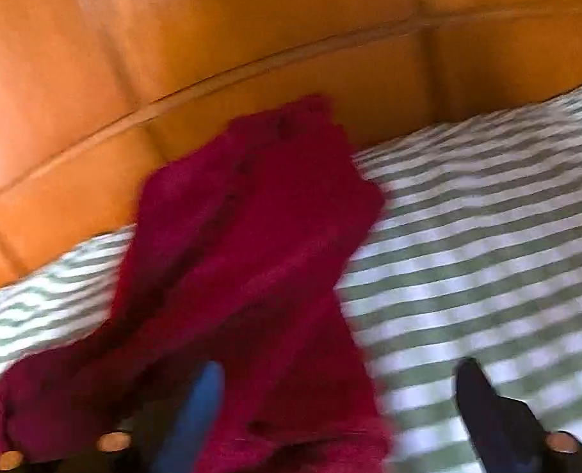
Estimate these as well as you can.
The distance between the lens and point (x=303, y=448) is 18 centimeters.
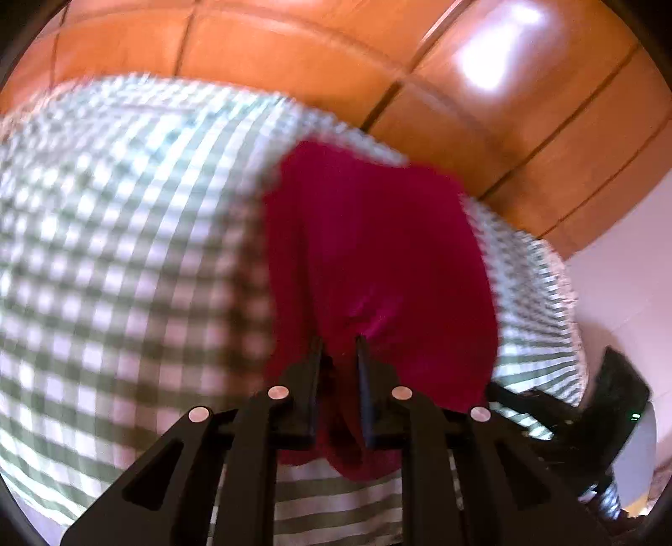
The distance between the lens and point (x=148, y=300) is 14 centimeters.
